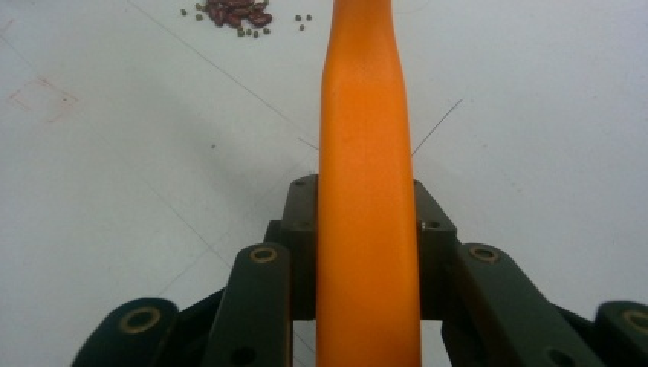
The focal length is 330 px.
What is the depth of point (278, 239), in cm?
8.3
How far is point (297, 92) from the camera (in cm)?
23.5
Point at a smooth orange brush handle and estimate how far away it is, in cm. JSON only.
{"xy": [367, 256], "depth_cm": 7.4}
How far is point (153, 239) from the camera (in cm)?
18.8
